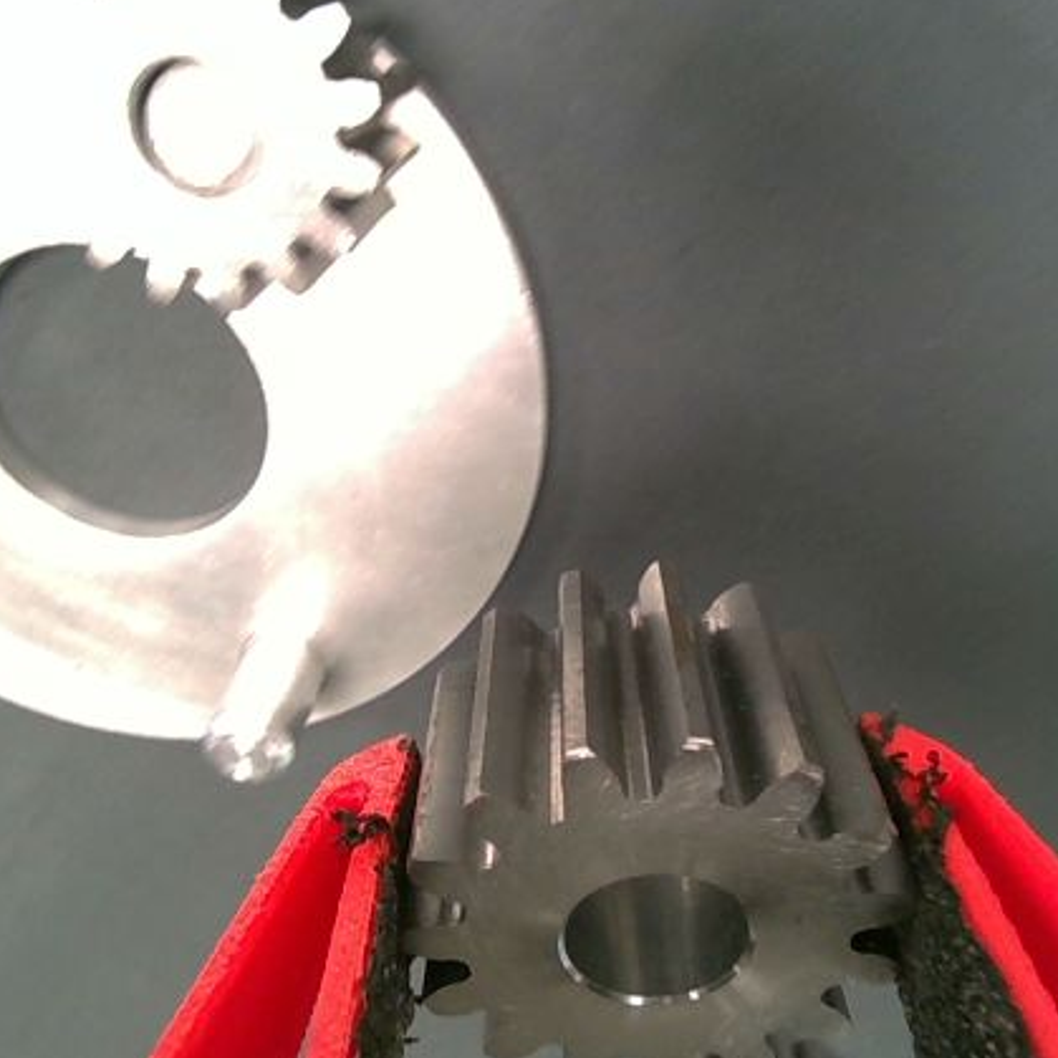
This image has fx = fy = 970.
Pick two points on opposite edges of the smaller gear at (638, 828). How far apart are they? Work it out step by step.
Actual span: about 3.7 cm
Edges: (415, 828), (892, 828)
Apparent span = 892 - 415 = 477 px
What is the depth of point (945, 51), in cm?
13.9
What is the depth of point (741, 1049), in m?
0.088
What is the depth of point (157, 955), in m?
0.230
